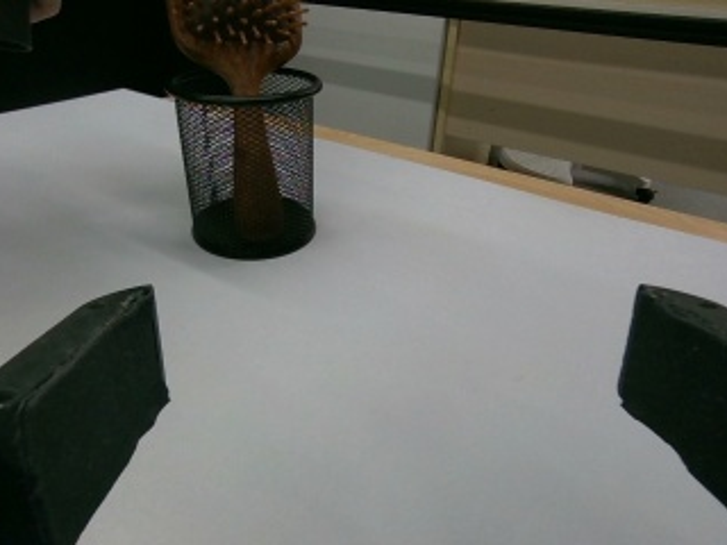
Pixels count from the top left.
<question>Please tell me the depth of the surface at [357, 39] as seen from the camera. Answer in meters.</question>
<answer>1.482 m</answer>
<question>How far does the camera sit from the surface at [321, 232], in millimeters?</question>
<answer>344 mm</answer>
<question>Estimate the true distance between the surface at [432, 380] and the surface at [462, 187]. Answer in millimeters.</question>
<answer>239 mm</answer>
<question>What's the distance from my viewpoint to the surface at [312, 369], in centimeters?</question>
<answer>23.2 cm</answer>
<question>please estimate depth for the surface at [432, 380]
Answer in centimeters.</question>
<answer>23.1 cm</answer>
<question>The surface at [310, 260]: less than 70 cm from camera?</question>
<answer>yes</answer>
